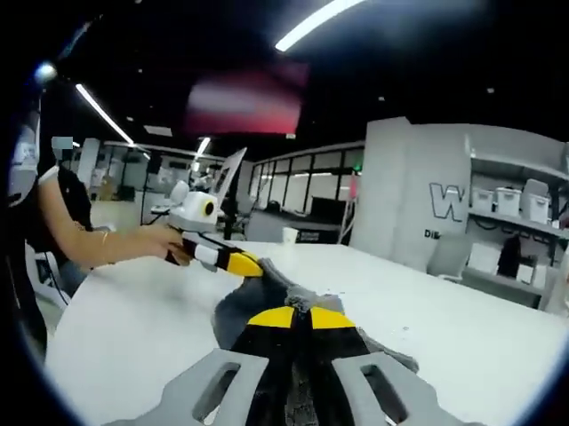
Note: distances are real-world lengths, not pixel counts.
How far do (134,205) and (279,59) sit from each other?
4.280 meters

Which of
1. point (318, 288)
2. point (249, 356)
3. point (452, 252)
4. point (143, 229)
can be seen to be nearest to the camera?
point (249, 356)

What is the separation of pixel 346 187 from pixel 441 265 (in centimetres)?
276.6

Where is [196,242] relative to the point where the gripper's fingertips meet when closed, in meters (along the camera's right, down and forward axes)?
(-0.151, -0.025, 0.115)

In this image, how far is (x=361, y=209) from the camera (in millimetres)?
2720

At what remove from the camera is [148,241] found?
9.47 inches

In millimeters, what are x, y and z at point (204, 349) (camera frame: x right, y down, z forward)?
(-119, 170, 187)

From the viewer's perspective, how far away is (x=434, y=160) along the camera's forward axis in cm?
200.0

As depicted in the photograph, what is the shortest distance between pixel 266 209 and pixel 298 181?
230.3 centimetres

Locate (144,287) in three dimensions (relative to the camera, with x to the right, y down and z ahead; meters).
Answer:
(-0.297, 0.132, 0.267)

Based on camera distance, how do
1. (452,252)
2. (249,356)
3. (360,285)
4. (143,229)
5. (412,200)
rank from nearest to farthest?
(249,356) → (143,229) → (360,285) → (452,252) → (412,200)

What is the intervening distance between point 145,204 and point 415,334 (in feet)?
14.779

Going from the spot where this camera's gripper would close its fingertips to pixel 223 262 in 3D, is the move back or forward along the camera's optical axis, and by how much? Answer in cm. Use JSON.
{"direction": "forward", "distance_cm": 11.2}

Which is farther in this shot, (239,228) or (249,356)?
(239,228)

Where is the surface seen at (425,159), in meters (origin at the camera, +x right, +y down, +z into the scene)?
(1.848, -0.884, 2.105)

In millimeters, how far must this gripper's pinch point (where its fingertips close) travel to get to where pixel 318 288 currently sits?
364

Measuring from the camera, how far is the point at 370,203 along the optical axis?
2609mm

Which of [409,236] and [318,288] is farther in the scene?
[409,236]

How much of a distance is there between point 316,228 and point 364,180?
1065 mm

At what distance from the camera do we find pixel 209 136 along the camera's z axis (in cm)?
65.6

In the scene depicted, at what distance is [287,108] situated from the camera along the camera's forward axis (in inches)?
22.76

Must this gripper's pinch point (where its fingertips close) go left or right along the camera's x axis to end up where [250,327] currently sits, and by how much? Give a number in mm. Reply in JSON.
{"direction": "left", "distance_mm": 32}

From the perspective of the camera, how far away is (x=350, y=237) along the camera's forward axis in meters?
2.855

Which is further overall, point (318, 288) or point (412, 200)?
point (412, 200)

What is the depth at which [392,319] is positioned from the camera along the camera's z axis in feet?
1.094

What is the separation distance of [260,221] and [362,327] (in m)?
2.530

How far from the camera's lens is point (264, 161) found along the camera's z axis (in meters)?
6.110
